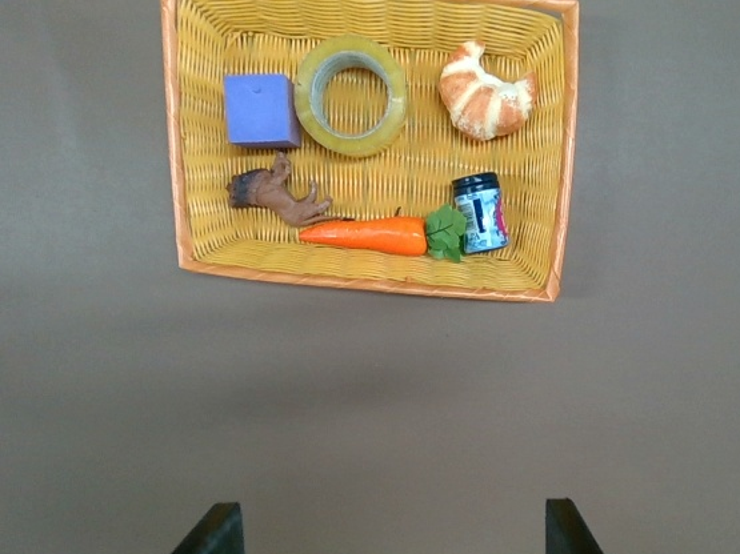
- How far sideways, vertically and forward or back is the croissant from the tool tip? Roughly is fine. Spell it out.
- three inches right / nine inches up / fifteen inches forward
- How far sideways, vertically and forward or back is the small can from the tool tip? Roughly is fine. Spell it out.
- three inches right / six inches up / fifteen inches forward
